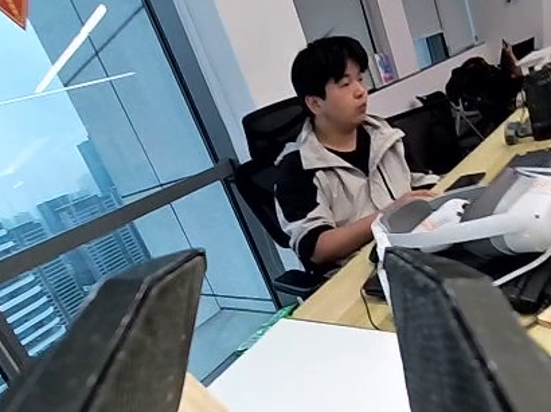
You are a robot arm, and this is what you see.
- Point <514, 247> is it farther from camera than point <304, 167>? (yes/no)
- No.
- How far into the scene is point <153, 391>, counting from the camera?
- Approx. 72 millimetres.
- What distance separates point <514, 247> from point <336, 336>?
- Approx. 283 millimetres.
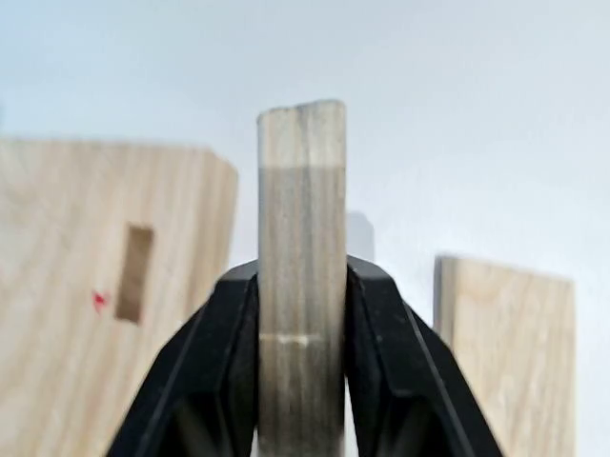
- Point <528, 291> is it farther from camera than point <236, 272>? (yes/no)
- Yes.
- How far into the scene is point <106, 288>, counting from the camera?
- Approx. 132 millimetres.
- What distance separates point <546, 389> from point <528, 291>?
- Approx. 37 millimetres.
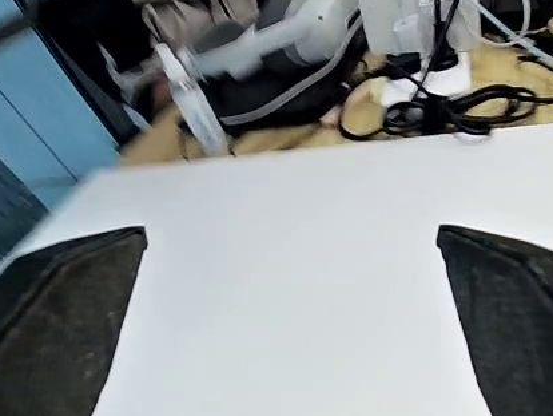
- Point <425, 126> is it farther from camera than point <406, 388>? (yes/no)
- Yes.
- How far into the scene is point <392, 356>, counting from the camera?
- Approx. 244 millimetres.
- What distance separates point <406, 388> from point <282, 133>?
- Approx. 391 millimetres.
